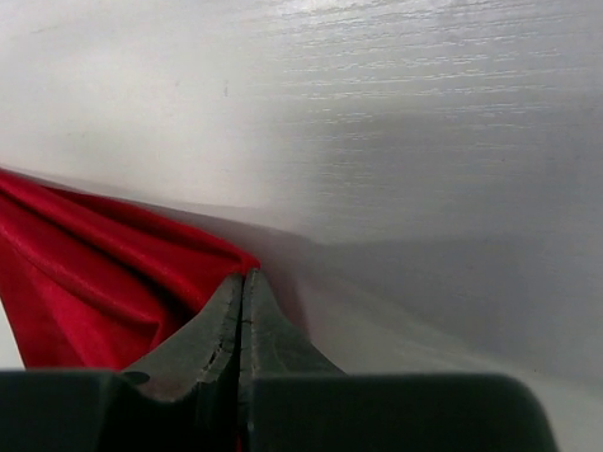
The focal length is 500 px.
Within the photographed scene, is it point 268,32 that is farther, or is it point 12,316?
point 12,316

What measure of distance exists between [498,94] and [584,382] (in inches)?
2.77

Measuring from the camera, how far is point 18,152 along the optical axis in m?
0.244

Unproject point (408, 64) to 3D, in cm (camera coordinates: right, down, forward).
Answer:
(2.4, -3.6, 11.3)

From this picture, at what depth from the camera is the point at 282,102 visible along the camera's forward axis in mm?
136

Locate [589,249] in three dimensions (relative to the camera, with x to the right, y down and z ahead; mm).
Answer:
(60, 5, 108)

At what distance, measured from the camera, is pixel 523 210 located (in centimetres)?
11.2

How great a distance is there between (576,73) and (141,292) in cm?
15.1

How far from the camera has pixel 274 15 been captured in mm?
126

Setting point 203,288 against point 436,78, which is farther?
point 203,288

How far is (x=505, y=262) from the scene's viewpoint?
12.0 cm

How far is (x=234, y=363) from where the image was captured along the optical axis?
85 mm

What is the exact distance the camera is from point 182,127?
0.537 feet

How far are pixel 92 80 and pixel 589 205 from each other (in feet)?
0.541

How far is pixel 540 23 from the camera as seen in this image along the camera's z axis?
0.095m

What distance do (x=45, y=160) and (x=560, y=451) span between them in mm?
230

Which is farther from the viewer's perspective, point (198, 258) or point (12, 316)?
point (12, 316)

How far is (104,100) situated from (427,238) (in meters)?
0.128

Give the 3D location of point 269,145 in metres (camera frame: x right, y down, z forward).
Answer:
(-0.009, -0.023, 0.145)

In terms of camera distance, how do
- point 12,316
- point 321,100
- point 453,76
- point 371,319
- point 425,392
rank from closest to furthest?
1. point 425,392
2. point 453,76
3. point 321,100
4. point 371,319
5. point 12,316

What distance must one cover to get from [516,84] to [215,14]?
81mm

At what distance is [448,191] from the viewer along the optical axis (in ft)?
0.394

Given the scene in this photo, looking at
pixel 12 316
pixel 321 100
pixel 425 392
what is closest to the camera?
pixel 425 392
